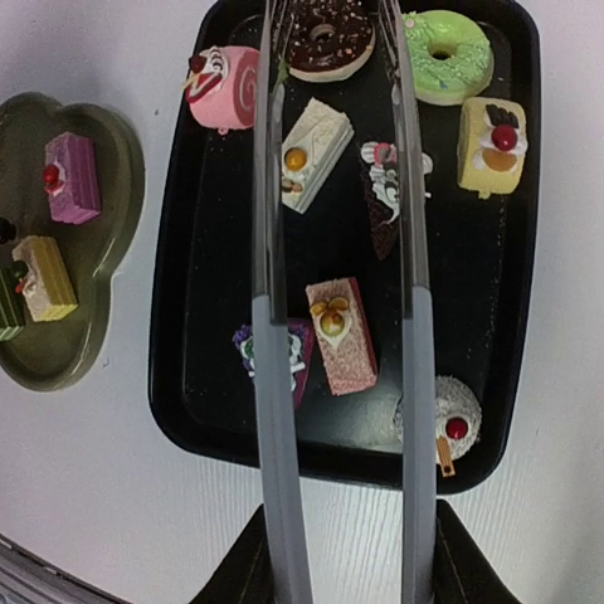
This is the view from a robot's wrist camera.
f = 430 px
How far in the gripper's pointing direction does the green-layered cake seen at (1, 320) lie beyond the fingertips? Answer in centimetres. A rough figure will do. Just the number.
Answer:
19
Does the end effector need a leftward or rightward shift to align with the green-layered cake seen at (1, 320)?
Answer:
left
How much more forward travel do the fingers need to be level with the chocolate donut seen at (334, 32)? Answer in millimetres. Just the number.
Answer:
242
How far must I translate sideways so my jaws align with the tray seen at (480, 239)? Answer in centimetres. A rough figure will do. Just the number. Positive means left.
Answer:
-8
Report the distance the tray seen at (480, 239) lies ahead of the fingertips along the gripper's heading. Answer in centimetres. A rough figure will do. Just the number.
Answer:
20
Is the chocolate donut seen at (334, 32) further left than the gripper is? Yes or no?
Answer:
Yes
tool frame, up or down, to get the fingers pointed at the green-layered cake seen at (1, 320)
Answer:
down
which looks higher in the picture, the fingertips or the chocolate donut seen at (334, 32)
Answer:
The chocolate donut seen at (334, 32)
